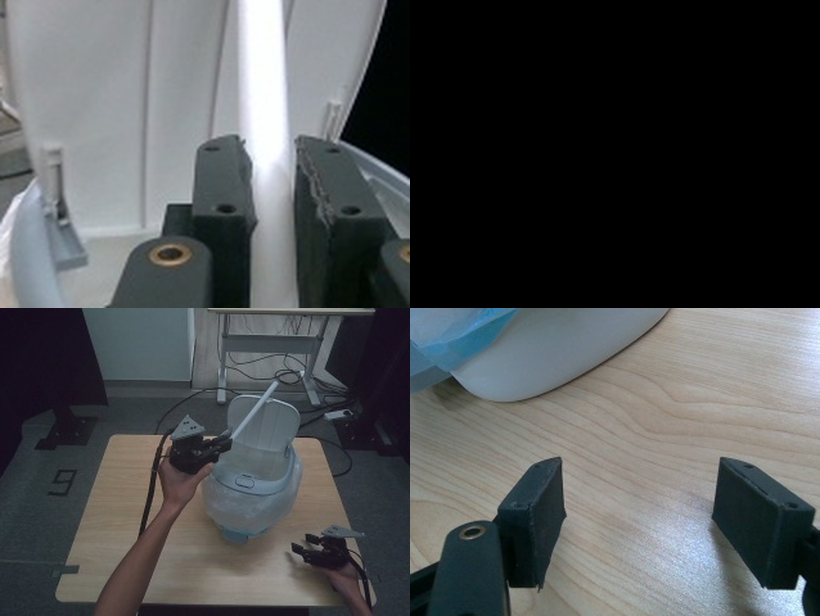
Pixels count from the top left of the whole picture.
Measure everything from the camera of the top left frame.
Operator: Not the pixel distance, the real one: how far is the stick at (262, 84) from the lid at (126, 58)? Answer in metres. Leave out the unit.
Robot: 0.087
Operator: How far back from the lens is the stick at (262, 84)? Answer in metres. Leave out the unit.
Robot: 0.119
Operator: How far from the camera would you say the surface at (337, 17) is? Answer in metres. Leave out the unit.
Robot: 0.234
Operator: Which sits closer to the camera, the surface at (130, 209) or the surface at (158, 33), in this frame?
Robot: surface at (158, 33)
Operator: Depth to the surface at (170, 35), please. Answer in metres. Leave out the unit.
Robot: 0.197
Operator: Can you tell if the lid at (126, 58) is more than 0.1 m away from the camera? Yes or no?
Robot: yes
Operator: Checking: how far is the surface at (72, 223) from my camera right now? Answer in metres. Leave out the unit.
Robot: 0.212
